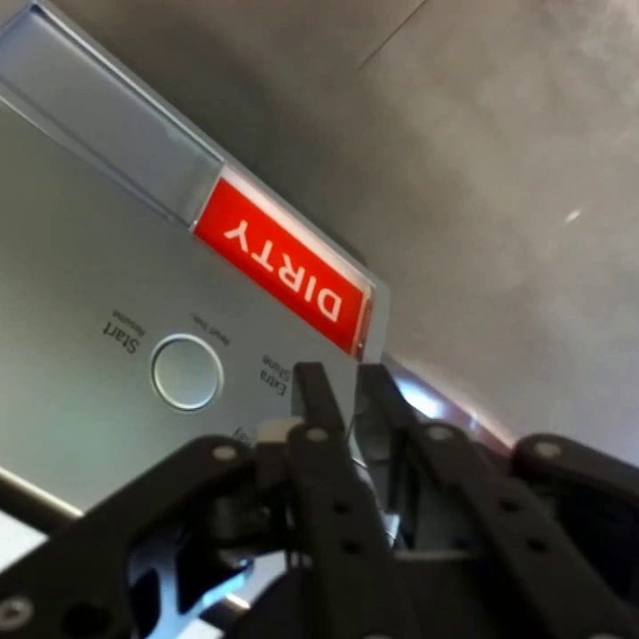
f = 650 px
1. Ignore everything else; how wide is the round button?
roughly 23mm
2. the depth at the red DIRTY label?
roughly 240mm
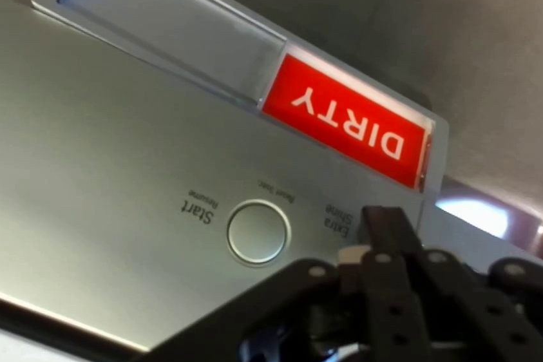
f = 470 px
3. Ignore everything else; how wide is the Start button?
roughly 22mm
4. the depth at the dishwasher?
roughly 155mm
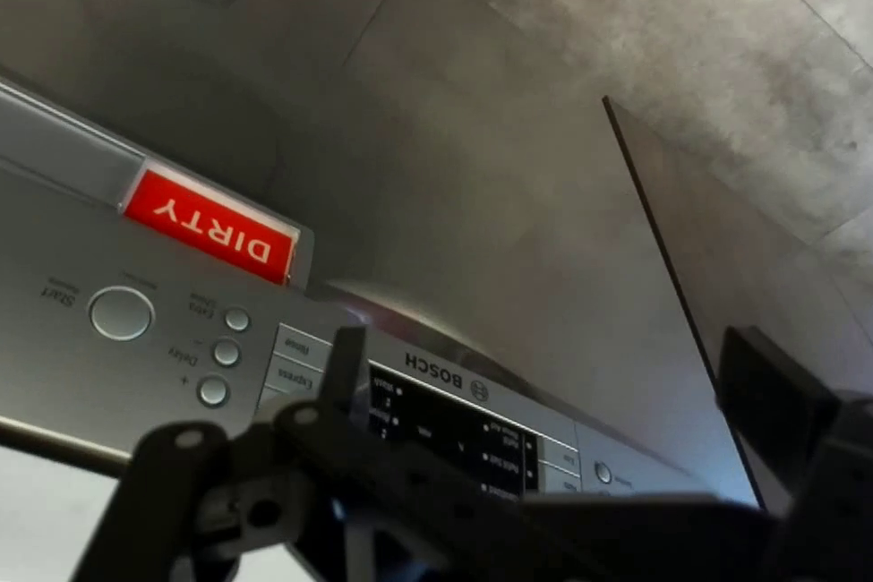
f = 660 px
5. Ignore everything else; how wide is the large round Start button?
roughly 22mm
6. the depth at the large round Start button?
roughly 248mm
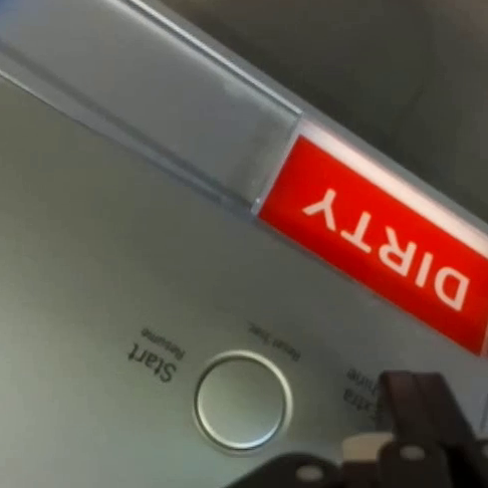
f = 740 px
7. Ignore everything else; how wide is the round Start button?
roughly 23mm
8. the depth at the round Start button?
roughly 166mm
